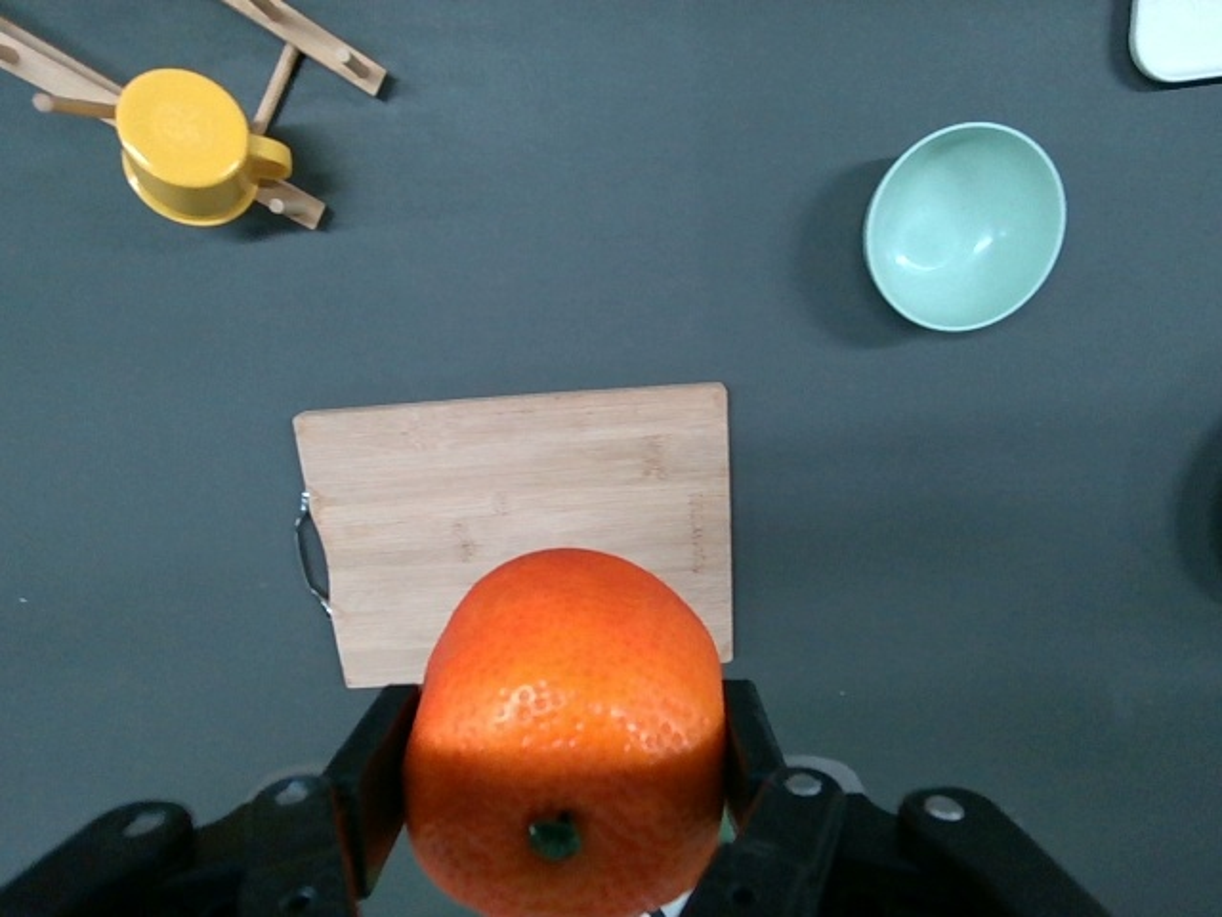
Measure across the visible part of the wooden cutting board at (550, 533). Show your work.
Actual size ≈ 32.2 cm
Edge pixels: (325, 550), (728, 520)
Size in pixels = √((728 - 325)² + (550 - 520)²) = 404 px
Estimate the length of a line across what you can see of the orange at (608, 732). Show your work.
Actual size ≈ 5.7 cm
Edge pixels: (411, 732), (722, 732)
Size in pixels = 722 - 411 = 311 px
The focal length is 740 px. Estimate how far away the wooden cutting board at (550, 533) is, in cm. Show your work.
Distance = focal length × actual size / size in pixels = 740 × 32.2 / 404 = 59.0 cm
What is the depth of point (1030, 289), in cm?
50.1
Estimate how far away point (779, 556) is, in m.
0.61
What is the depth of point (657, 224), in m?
0.54
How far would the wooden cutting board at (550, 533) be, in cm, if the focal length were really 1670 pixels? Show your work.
Distance = focal length × actual size / size in pixels = 1670 × 32.2 / 404 = 133.1 cm
